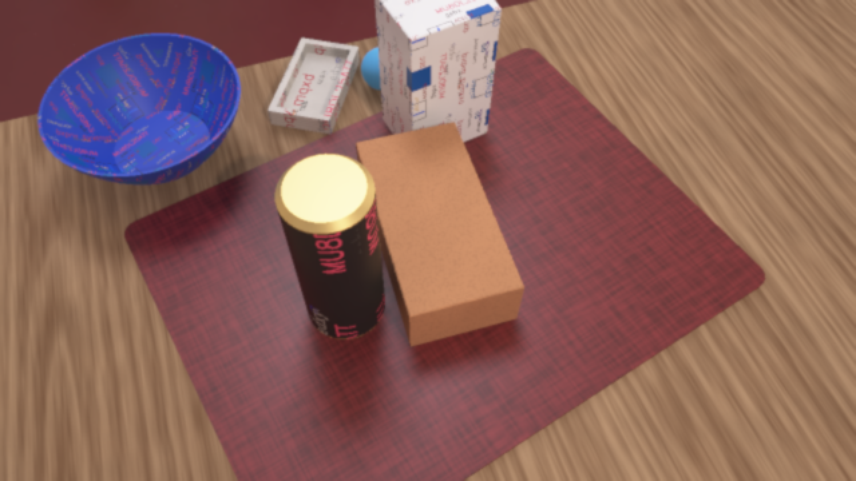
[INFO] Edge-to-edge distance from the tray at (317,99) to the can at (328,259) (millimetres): 132 mm
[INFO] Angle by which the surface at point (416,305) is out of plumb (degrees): 89°
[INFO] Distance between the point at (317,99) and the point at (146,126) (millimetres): 137 mm
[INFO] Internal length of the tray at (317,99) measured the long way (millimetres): 77 mm
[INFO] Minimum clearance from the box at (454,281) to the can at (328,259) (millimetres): 7 mm
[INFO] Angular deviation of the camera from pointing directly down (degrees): 33°
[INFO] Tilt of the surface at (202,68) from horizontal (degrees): 58°
